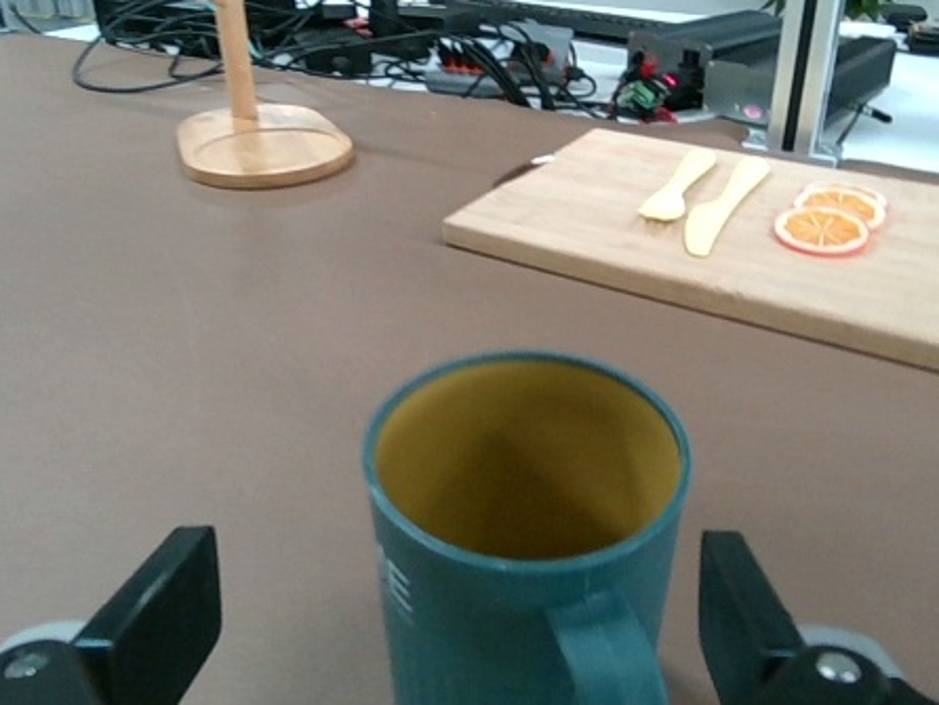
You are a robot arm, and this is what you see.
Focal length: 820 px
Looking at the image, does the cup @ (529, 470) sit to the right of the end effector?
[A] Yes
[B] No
A
